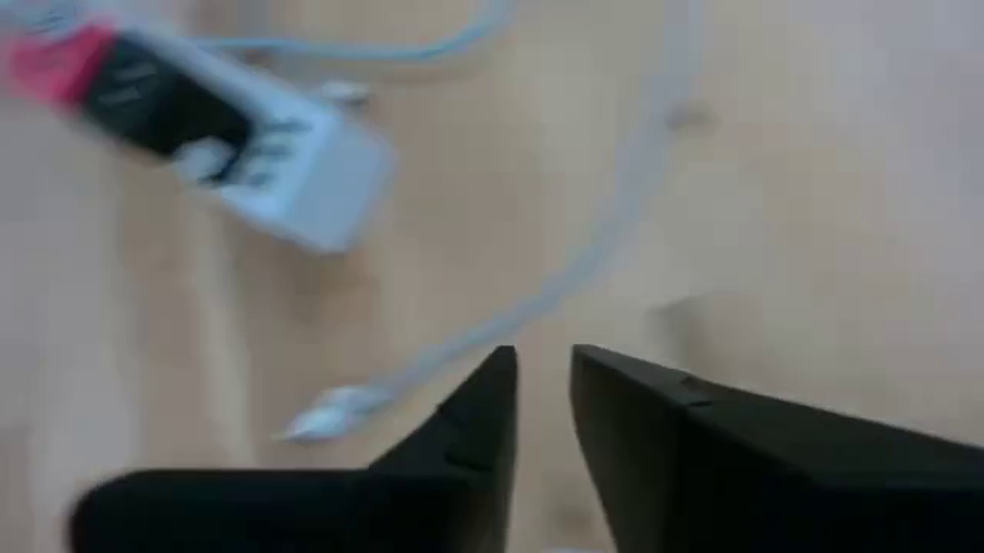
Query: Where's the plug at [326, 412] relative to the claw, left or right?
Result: Left, that's it.
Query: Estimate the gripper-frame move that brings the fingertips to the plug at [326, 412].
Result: Move 2.9 inches left, 2.4 inches down and 2.6 inches forward.
